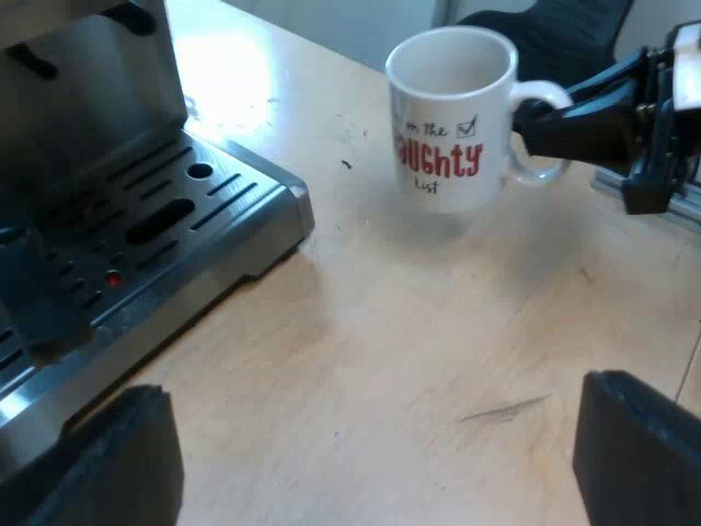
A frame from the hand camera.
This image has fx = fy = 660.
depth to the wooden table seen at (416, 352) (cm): 46.5
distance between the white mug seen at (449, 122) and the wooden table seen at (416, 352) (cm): 16.0
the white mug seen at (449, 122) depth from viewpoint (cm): 40.3
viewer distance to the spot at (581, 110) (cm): 38.5
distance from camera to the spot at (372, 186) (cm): 58.9
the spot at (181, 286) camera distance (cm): 41.6
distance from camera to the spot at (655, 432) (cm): 9.2
